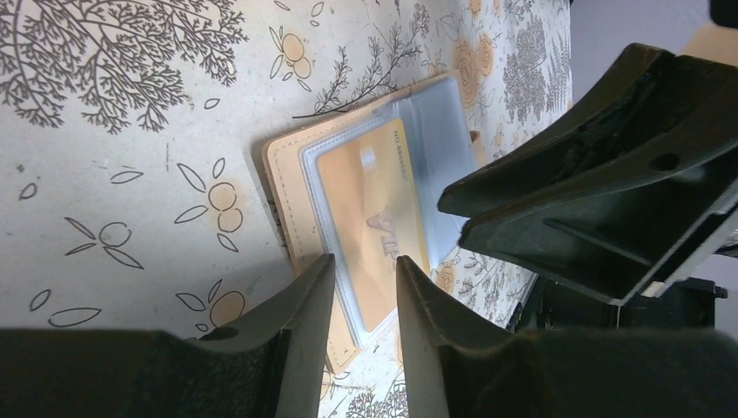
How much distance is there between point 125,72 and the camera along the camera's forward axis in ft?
0.308

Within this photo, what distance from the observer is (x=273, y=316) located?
84 millimetres

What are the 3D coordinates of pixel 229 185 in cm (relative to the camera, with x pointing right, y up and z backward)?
(-4.5, 0.9, -11.8)

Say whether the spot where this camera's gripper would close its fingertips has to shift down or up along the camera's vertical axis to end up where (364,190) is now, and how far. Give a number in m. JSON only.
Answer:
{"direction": "up", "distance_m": 0.029}

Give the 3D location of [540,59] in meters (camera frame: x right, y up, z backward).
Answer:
(0.183, 0.165, -0.399)

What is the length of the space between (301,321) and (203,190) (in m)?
0.055

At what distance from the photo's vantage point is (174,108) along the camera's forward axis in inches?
4.08

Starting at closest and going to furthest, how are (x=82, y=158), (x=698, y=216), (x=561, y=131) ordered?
1. (x=82, y=158)
2. (x=698, y=216)
3. (x=561, y=131)

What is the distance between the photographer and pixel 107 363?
0.103 ft

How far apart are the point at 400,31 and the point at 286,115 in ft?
0.299

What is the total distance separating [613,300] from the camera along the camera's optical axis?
164 mm

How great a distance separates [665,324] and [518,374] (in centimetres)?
41.2

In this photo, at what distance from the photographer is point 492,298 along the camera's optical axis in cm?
31.6

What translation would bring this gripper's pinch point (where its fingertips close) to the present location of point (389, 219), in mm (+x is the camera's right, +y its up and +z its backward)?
(11, 15, -26)

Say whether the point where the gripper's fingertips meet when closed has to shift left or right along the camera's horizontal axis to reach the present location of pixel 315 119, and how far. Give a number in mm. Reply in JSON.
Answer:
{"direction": "left", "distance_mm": 20}

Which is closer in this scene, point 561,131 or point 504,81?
point 561,131

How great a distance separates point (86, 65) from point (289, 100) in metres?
0.061

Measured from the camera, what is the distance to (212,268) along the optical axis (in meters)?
0.116

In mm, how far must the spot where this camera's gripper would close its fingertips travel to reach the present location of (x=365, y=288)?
19

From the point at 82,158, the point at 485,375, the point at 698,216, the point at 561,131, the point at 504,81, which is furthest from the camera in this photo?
the point at 504,81

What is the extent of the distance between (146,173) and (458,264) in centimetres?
20.6

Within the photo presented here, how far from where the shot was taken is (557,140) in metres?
0.174

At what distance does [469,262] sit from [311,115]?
0.582 feet

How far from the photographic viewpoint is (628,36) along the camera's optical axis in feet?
1.732

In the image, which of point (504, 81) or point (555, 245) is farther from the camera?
point (504, 81)

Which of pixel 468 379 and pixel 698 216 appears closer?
pixel 468 379

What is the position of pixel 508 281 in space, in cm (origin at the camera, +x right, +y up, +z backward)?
(12.9, -6.4, -35.0)
